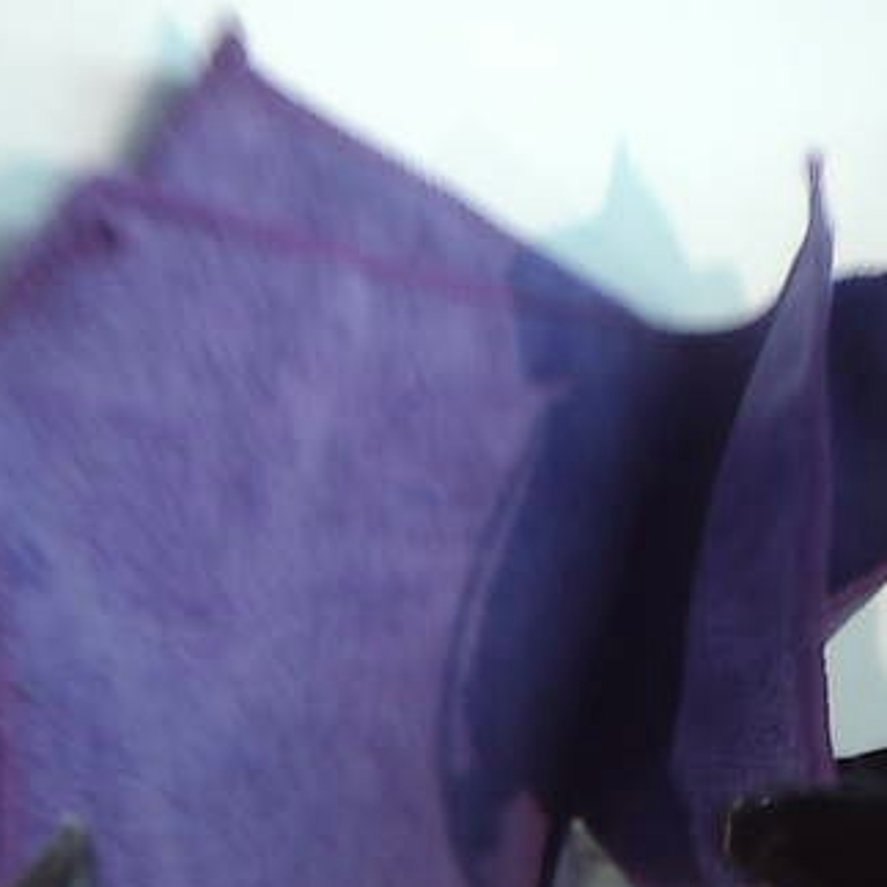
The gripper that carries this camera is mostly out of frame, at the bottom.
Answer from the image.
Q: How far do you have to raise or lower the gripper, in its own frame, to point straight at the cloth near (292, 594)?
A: 0.060 m down
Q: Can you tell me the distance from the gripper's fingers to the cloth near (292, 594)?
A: 0.124 m
